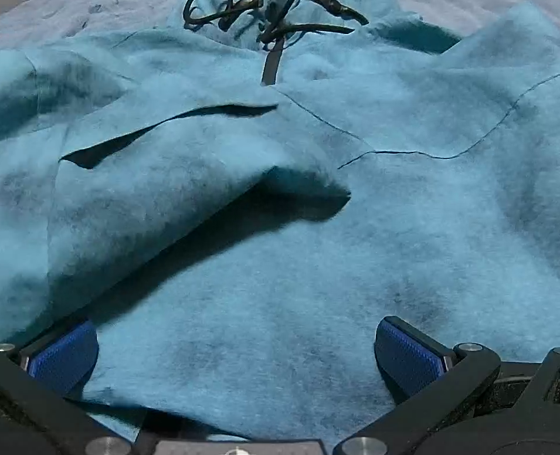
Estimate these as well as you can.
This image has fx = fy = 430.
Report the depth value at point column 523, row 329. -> 13.8 cm
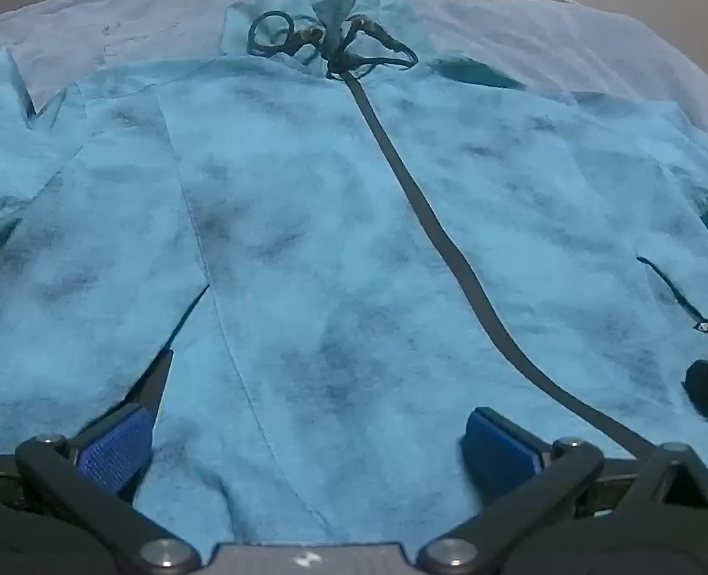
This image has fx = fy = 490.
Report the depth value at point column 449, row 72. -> 49.2 cm
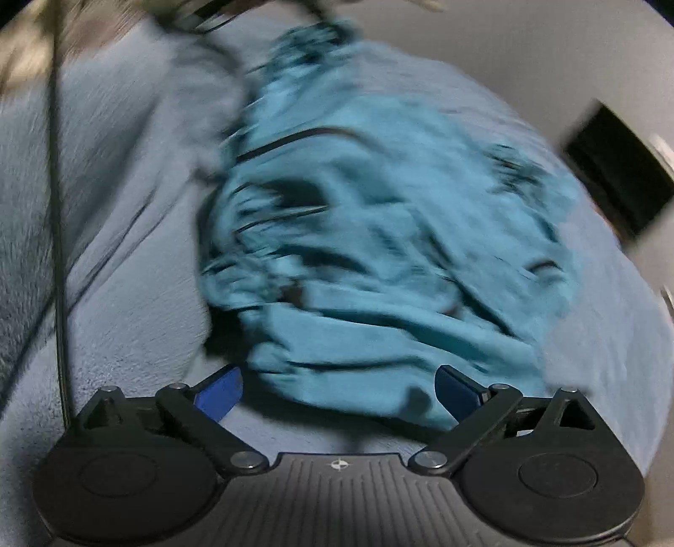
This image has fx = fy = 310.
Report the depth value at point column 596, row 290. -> 59.7 cm
